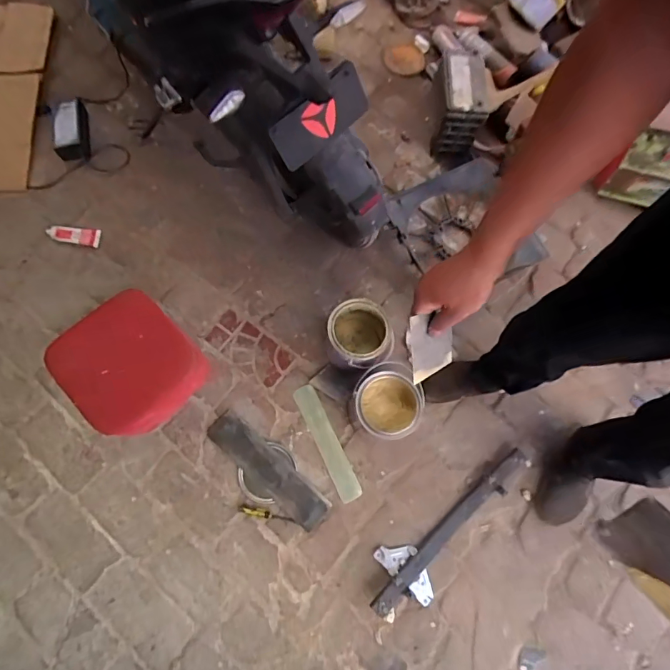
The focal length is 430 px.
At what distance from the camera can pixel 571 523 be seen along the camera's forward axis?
110.7cm

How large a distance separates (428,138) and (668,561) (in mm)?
1375

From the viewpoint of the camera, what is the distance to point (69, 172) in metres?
1.33

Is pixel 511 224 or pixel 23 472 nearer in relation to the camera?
pixel 511 224

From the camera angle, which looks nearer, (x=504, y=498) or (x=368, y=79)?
(x=504, y=498)

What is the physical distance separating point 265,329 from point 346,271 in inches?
11.26

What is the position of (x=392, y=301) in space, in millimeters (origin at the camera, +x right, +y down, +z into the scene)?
(164, -97, 1241)

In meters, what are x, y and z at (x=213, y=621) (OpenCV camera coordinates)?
(-0.282, 0.669, 1.014)

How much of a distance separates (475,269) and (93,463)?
41.09 inches

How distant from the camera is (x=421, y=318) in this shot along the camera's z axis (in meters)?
0.59

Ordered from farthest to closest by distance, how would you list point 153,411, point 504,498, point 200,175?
point 200,175
point 504,498
point 153,411

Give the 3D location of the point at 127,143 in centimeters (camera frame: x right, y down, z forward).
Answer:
(-65.1, -60.2, 136.5)

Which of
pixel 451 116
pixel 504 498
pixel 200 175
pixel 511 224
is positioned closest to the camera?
pixel 511 224

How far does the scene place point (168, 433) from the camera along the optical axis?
111.2 cm

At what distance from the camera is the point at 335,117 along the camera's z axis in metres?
0.79

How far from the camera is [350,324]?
3.959ft

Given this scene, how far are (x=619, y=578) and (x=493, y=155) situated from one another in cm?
122.4

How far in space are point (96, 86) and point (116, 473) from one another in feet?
4.33

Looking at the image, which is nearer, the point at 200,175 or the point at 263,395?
the point at 263,395

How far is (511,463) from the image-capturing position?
1113 millimetres

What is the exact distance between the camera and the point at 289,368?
1179 mm

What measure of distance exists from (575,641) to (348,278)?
1.07 m

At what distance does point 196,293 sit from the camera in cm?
122.7
